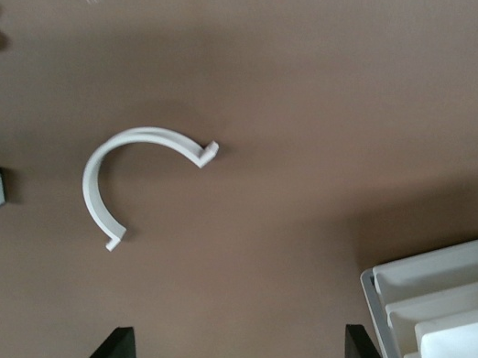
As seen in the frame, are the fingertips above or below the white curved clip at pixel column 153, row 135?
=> Below
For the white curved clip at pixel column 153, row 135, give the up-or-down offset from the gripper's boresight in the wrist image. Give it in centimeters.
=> 11.1 centimetres up
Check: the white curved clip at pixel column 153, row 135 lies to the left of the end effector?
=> Yes
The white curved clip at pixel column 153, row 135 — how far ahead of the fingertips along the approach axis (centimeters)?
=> ~23.4 centimetres
